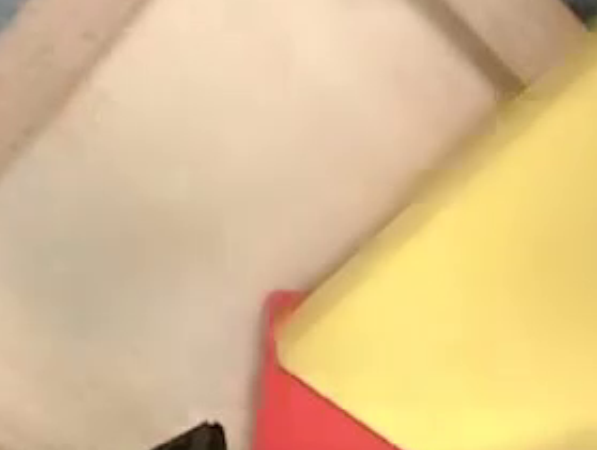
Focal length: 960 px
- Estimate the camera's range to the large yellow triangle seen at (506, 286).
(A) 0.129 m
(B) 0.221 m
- (A)
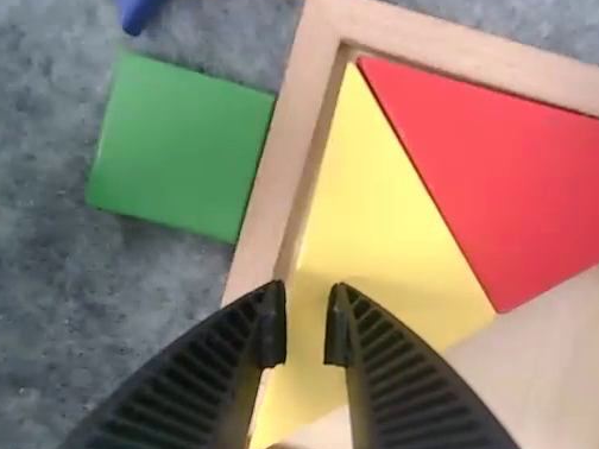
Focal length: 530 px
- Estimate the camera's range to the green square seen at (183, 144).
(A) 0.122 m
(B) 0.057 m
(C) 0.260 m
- (A)
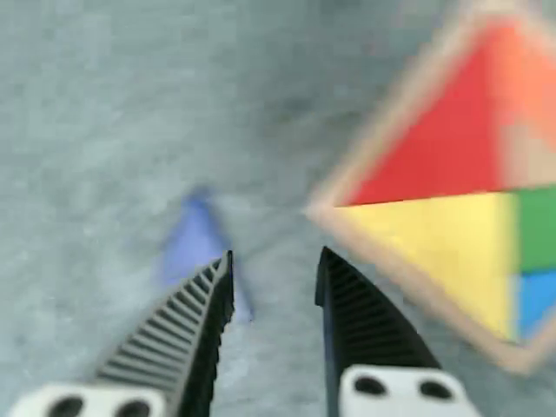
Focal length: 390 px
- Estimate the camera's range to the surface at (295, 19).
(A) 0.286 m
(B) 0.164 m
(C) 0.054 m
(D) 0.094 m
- (B)
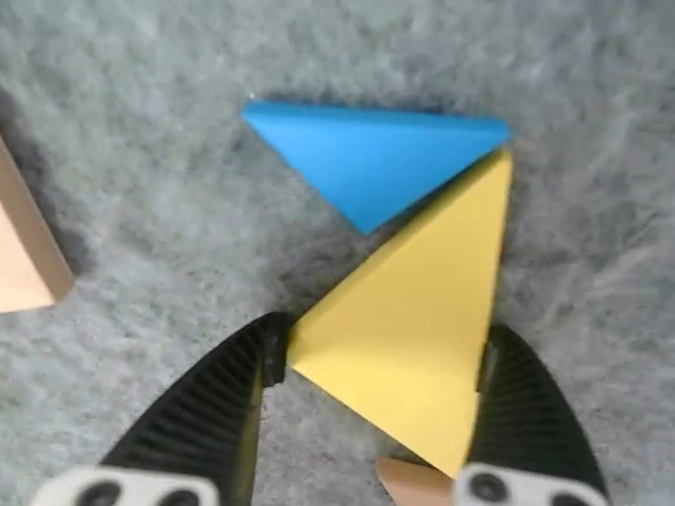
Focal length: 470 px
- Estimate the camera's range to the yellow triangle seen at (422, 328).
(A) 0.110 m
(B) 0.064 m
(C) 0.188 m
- (A)
